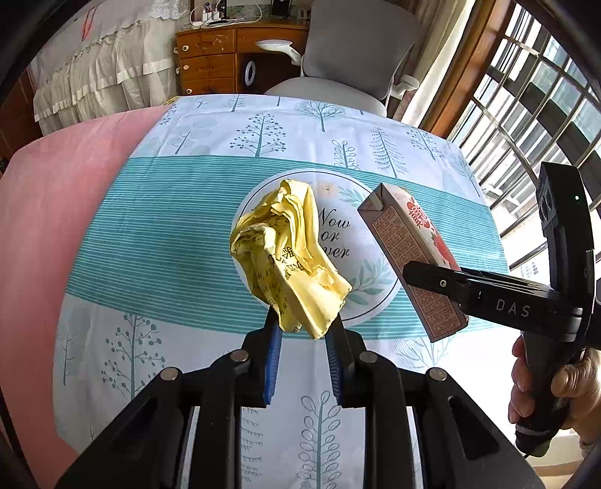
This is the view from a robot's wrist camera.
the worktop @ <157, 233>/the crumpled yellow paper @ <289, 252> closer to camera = the crumpled yellow paper
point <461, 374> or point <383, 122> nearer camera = point <461, 374>
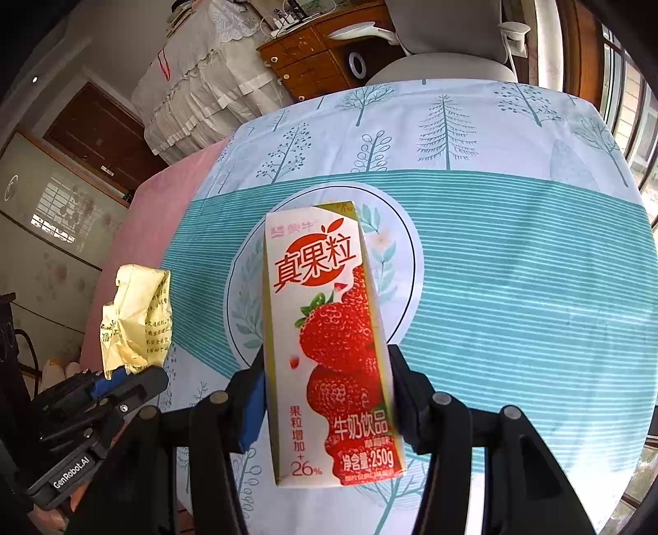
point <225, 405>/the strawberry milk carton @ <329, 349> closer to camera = point <225, 405>
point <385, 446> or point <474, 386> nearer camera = point <385, 446>
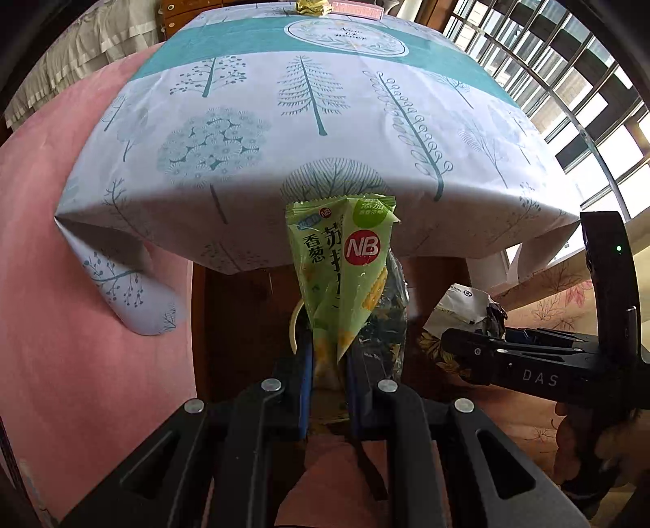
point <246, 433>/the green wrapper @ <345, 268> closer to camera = point <246, 433>
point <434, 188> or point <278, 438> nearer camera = point <278, 438>
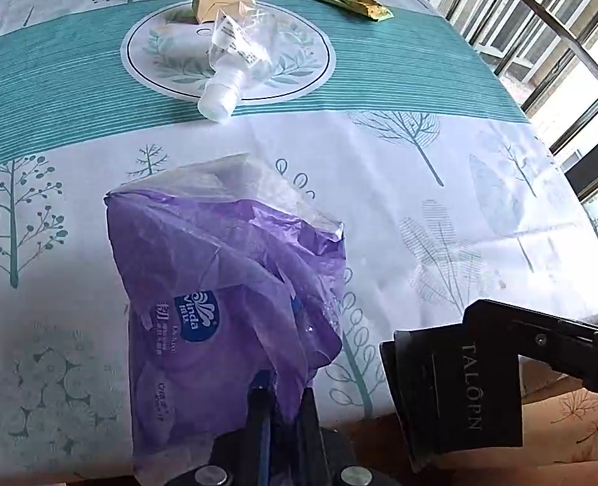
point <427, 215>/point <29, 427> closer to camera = point <29, 427>
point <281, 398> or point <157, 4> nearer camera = point <281, 398>
